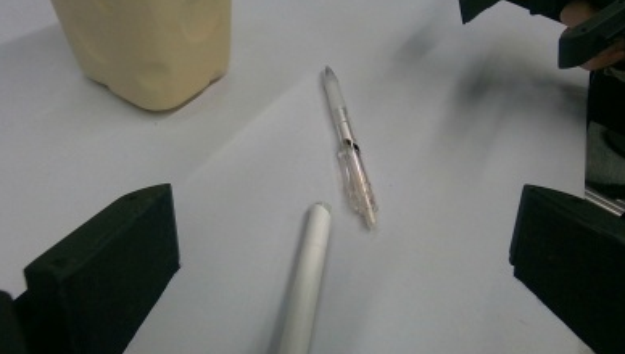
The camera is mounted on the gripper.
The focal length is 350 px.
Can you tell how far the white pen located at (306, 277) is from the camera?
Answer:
177mm
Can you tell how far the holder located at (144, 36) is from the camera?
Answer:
184mm
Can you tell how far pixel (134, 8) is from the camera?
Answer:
171mm
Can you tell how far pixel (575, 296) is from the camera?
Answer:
71mm
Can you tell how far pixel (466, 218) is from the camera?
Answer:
234mm
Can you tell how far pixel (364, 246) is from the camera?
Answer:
207mm
